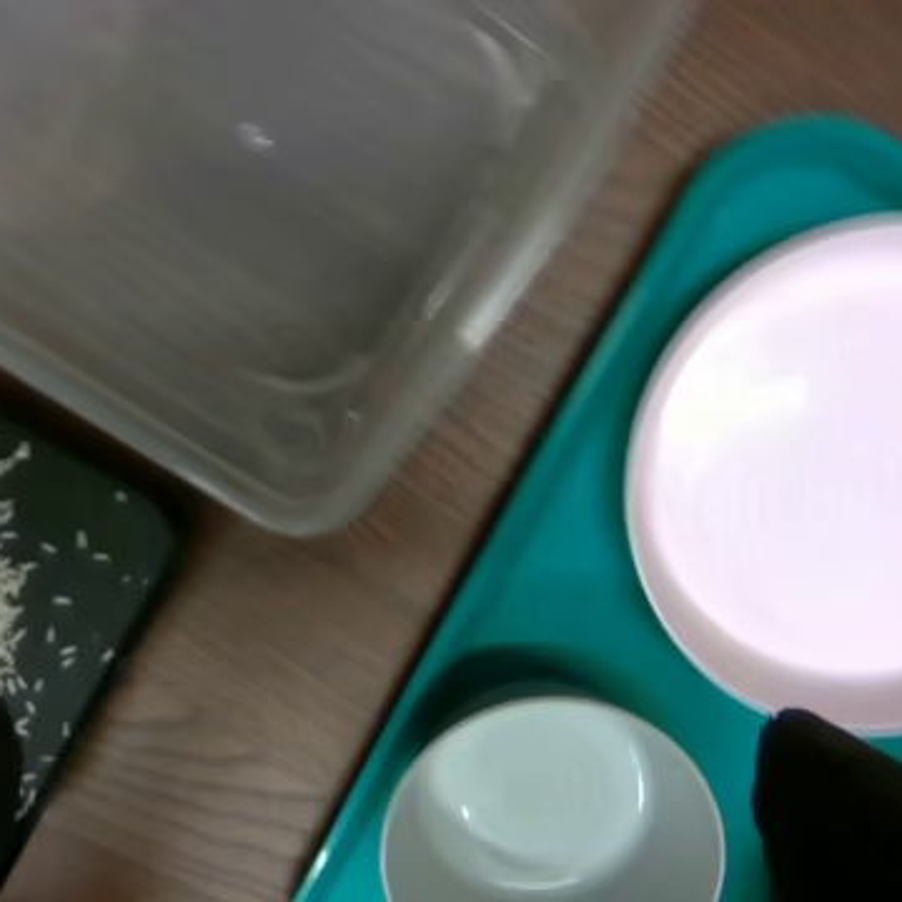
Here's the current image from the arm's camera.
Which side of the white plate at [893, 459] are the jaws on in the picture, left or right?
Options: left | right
left

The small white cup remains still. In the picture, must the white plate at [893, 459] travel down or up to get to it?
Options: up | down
down

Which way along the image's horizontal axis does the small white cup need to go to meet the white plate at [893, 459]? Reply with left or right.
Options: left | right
right

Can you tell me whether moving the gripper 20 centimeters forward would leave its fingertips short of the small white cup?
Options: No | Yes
No

